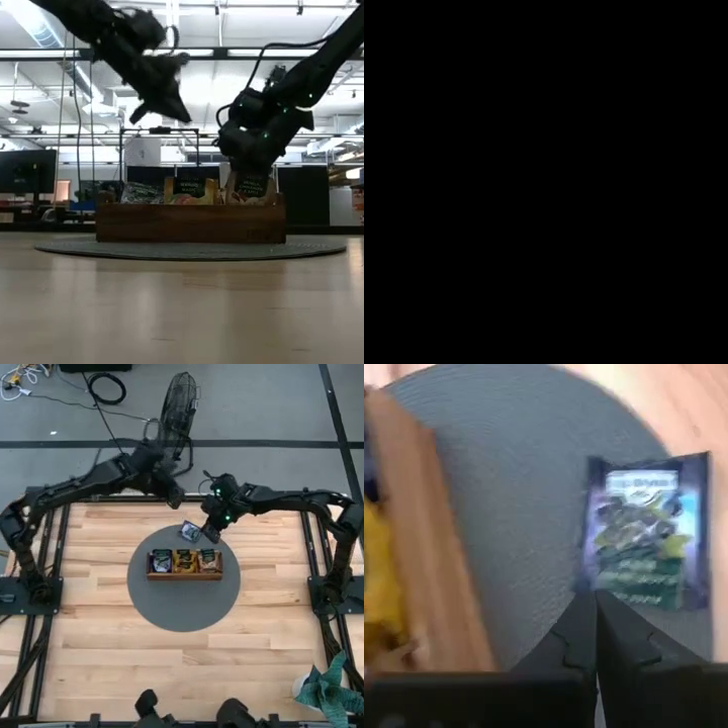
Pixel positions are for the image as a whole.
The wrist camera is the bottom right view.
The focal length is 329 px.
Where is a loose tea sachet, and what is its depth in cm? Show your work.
Location: (646, 541)
Endpoints: (644, 461), (647, 606)
Size in pixels = √((647 - 644)² + (606 - 461)²) = 145 px
Real size ≈ 7.3 cm
Distance = focal length × real size / size in pixels = 329 × 7.3 / 145 = 16.6 cm
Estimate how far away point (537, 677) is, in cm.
3.5
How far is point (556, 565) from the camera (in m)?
0.18
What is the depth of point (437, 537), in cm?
18.5
